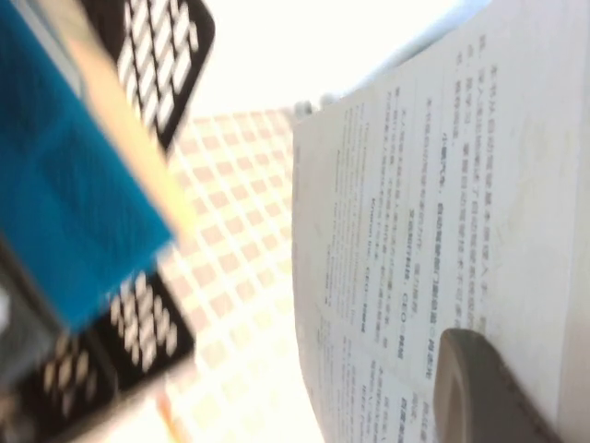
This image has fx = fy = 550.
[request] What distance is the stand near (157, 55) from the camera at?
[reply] about 432 mm
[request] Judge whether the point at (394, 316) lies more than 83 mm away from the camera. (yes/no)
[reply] yes
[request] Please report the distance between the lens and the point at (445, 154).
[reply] about 125 mm
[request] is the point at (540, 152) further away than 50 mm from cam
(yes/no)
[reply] yes
